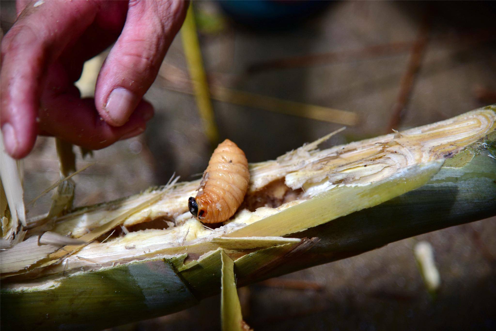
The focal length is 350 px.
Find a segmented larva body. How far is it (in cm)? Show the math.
Pixel: (221, 184)
Edge pixels: (205, 222), (236, 145)
Size in the image = sqrt((236 - 205)^2 + (222 - 145)^2) = 83 px
True size ≈ 3.3 cm
Depth = focal length * true size / size in the image = 350 * 3.3 / 83 = 13.9 cm
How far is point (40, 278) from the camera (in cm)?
13.2
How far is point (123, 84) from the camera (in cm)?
15.4
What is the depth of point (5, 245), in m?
0.130
